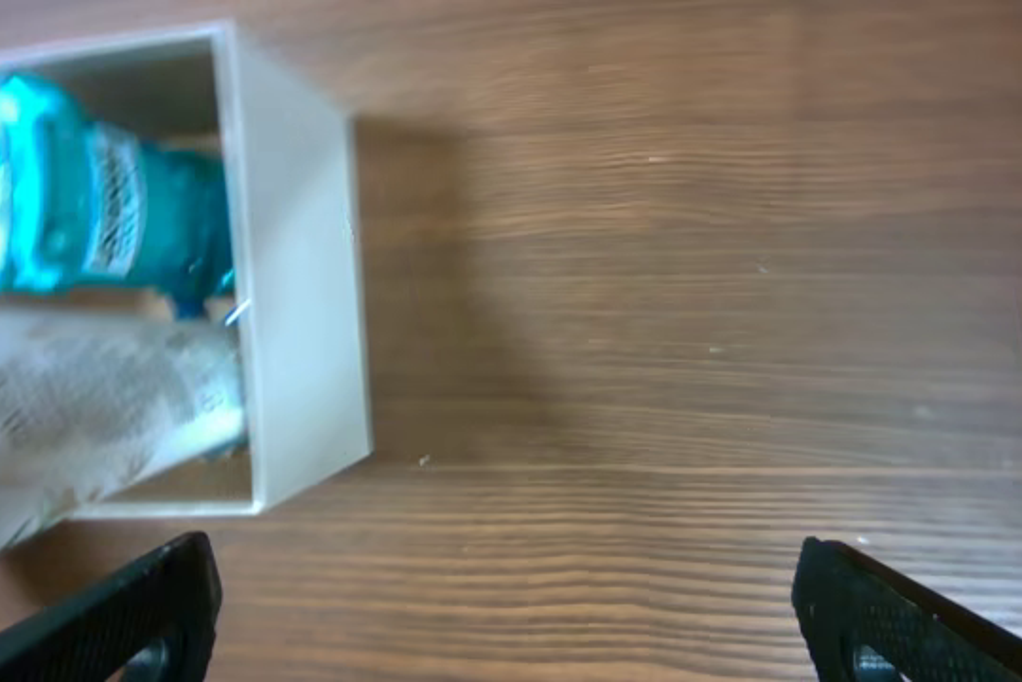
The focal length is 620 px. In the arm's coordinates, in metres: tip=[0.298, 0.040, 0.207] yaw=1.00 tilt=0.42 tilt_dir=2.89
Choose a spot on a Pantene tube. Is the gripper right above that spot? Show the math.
Pantene tube: at (76, 400)
Going straight down, the gripper lands at: (584, 397)
Error right in the picture ≈ -0.144 m
Error up in the picture ≈ 0.013 m
Picture right, in the arm's axes = (cos(yaw), sin(yaw)) = (cos(1.00), sin(1.00)) = (0.540, 0.841)
Picture up, in the arm's axes = (-sin(yaw), cos(yaw)) = (-0.841, 0.540)
Move = error right · picture right + error up · picture up = -0.144 · (0.540, 0.841) + 0.013 · (-0.841, 0.540) = (-0.089, -0.114) m
Goal = tip + move = (0.298, 0.040) + (-0.089, -0.114) = (0.209, -0.074) m
Distance to move = √((-0.089)² + (-0.114)²) = 0.145 m
Lined up (within 0.02 m)? 0.145 ≥ 0.02, so no
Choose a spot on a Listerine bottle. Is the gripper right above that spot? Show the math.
Listerine bottle: at (67, 207)
Going straight down, the gripper lands at: (584, 397)
Error right in the picture ≈ -0.188 m
Error up in the picture ≈ 0.080 m
Picture right, in the arm's axes = (cos(yaw), sin(yaw)) = (cos(1.00), sin(1.00)) = (0.540, 0.841)
Picture up, in the arm's axes = (-sin(yaw), cos(yaw)) = (-0.841, 0.540)
Move = error right · picture right + error up · picture up = -0.188 · (0.540, 0.841) + 0.080 · (-0.841, 0.540) = (-0.169, -0.115) m
Goal = tip + move = (0.298, 0.040) + (-0.169, -0.115) = (0.129, -0.075) m
Distance to move = √((-0.169)² + (-0.115)²) = 0.204 m
Lined up (within 0.02 m)? 0.204 ≥ 0.02, so no
